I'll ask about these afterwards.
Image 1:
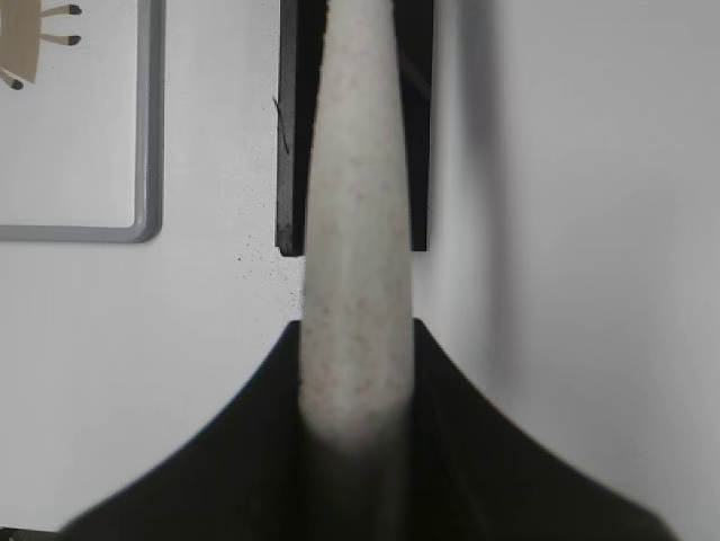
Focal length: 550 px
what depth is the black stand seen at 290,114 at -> 15.6 centimetres
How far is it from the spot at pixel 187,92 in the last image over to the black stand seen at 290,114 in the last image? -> 16.2 centimetres
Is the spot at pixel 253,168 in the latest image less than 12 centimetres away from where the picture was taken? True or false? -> False
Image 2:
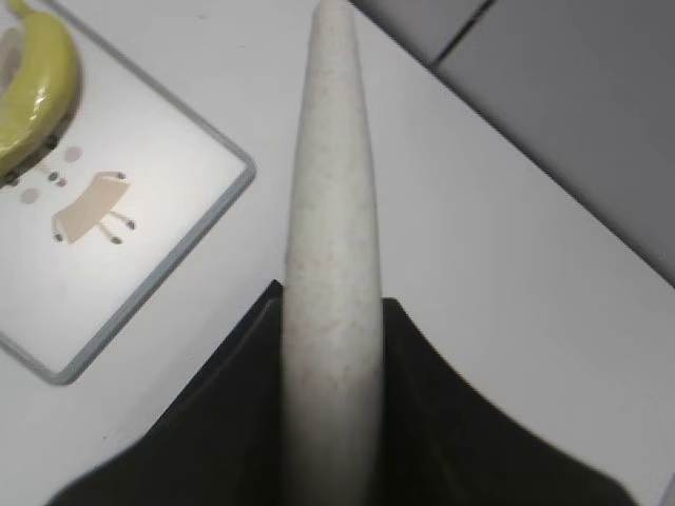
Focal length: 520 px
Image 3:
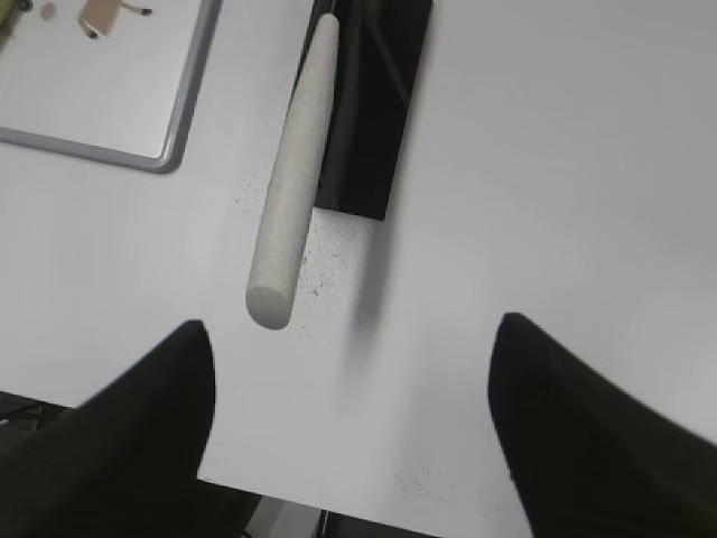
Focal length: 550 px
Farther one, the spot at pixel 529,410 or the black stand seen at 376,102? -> The black stand seen at 376,102
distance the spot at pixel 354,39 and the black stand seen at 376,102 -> 10.9 centimetres
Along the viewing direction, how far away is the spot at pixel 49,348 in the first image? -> 30.3 centimetres
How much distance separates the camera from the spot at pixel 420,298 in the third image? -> 35.9 centimetres
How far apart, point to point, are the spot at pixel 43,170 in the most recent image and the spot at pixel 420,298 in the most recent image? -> 26.6 centimetres
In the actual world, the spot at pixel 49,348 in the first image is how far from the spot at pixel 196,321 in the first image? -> 8.3 centimetres
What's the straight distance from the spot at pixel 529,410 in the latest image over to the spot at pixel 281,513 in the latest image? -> 31.0 centimetres
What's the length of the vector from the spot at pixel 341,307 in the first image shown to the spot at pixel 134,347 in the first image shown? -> 24.4 centimetres
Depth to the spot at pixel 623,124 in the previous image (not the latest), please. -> 39.7 centimetres
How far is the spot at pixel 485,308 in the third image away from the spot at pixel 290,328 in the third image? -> 12.8 centimetres
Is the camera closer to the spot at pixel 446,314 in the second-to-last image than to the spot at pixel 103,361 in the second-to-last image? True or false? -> False
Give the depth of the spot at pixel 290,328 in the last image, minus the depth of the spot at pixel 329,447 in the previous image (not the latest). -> 27.0 centimetres
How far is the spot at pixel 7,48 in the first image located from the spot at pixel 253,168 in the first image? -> 14.6 centimetres
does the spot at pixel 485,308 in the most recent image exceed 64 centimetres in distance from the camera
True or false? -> False
